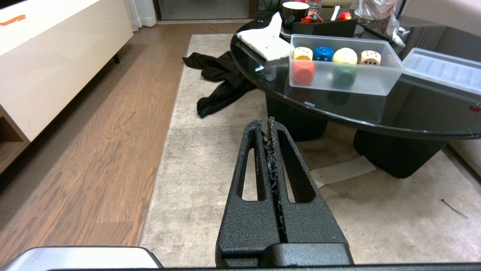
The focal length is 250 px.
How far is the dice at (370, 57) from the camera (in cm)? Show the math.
Actual size ≈ 4.8 cm
Endpoints: (361, 57), (380, 58)
Size in pixels = √((380 - 361)² + (58 - 57)²) = 19 px
Distance from the camera = focal length × actual size / size in pixels = 250 × 4.8 / 19 = 63.2 cm
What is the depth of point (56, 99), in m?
1.036
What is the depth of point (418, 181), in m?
0.910
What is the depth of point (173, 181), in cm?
90.9
